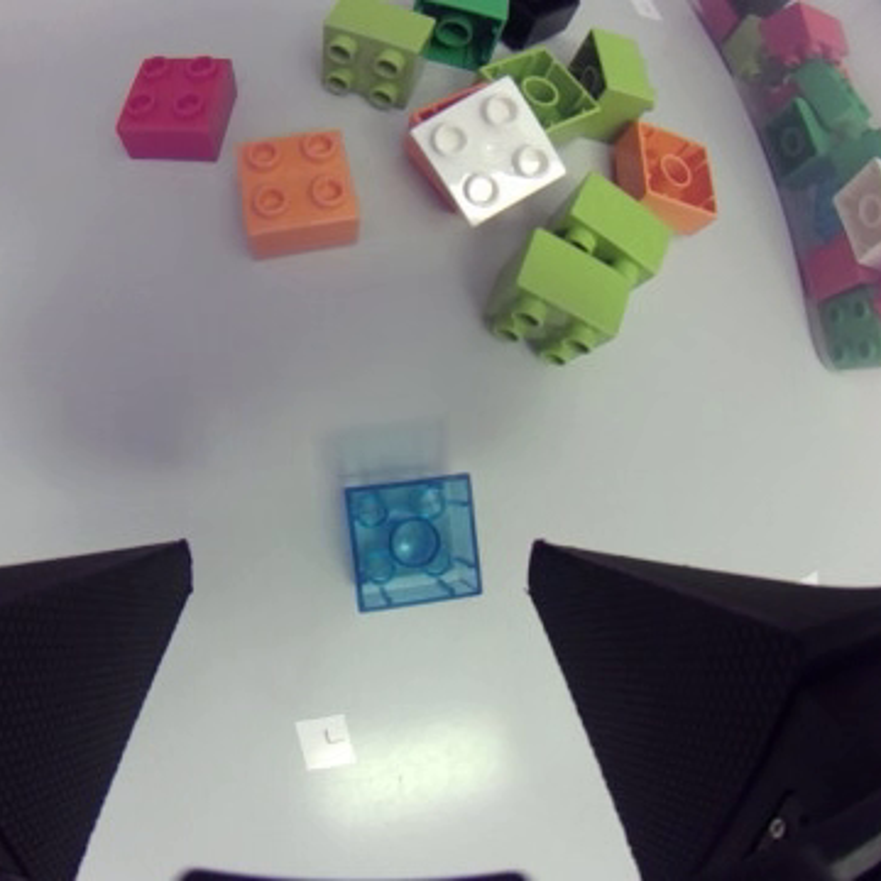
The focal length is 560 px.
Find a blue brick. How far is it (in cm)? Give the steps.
Pixel: (414, 515)
Edge pixels: (353, 550), (475, 534)
Size in pixels = sqrt((475 - 353)**2 + (550 - 534)**2) = 123 px
Physical size ~ 3.1 cm
Distance = focal length * physical size / size in pixels = 560 * 3.1 / 123 = 14.1 cm
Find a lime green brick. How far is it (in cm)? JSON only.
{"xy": [603, 221], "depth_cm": 14.1}
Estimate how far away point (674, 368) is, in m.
0.172
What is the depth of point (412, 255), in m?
0.167
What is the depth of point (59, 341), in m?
0.154
